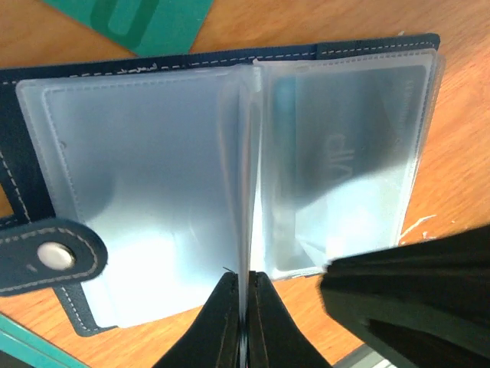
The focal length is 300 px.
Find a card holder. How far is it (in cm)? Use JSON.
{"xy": [274, 168], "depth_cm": 10.9}
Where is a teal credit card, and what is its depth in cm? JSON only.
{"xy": [150, 27], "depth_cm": 8.5}
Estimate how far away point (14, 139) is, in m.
0.082
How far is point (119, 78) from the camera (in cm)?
8.3
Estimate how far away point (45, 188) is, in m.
0.089
